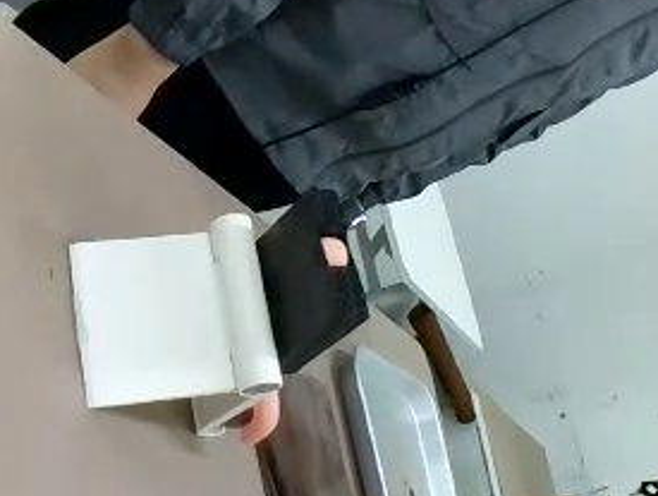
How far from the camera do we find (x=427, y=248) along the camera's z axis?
1.73 metres

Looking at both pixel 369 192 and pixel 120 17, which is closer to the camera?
pixel 120 17

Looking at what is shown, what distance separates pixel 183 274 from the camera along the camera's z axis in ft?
1.68

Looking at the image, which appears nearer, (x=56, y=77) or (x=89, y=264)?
(x=89, y=264)

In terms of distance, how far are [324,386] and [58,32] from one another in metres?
0.43

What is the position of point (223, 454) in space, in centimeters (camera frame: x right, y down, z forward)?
(-7.5, 14.5, 59.6)

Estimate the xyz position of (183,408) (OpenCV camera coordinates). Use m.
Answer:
(-0.098, 0.106, 0.566)

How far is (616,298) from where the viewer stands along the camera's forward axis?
14.706 ft

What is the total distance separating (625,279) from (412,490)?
379.1 cm

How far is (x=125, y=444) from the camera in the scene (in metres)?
0.49

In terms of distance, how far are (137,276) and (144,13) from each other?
294mm

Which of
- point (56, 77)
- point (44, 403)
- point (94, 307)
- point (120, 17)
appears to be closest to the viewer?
point (44, 403)

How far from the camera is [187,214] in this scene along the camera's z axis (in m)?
0.69

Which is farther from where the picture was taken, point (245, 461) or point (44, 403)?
point (245, 461)

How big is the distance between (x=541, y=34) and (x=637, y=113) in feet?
10.43

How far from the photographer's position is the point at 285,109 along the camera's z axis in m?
0.80

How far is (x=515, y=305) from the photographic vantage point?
15.625 ft

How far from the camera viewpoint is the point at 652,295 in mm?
4391

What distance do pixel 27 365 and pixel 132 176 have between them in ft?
0.73

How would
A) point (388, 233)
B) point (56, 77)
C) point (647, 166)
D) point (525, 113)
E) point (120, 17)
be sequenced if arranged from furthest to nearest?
1. point (647, 166)
2. point (388, 233)
3. point (525, 113)
4. point (120, 17)
5. point (56, 77)

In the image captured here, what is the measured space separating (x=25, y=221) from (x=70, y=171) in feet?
0.24

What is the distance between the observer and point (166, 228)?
64.0 cm

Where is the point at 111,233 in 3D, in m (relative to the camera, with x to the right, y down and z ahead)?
(-0.143, -0.012, 0.560)
